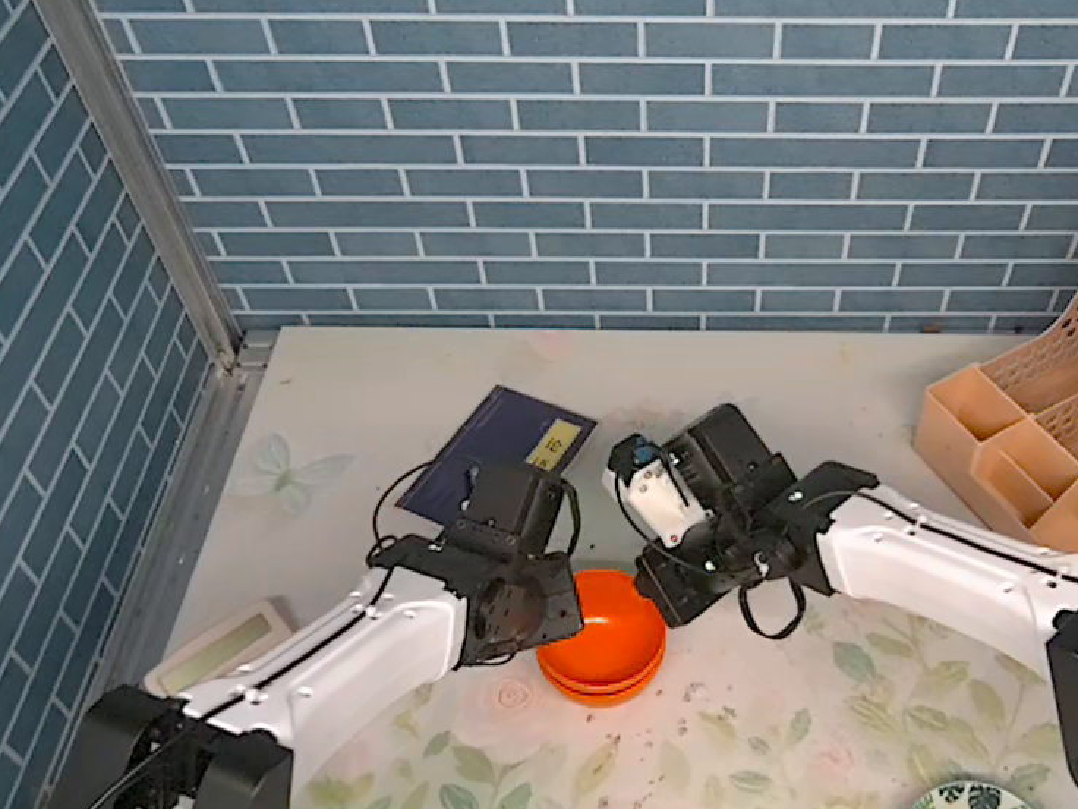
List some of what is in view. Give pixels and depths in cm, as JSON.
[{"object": "dark blue book", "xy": [506, 425], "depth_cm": 114.4}, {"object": "orange plastic file rack", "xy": [1058, 430], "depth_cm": 110.2}]
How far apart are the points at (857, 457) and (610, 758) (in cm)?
41.4
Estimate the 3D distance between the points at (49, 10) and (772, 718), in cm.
87.6
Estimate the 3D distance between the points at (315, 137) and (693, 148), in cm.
37.6
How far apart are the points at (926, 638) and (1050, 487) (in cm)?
18.6
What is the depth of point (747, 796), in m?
0.901
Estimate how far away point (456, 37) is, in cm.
98.5
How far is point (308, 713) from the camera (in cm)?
50.6
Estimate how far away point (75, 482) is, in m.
0.984
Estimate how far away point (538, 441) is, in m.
1.122
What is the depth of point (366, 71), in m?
1.012
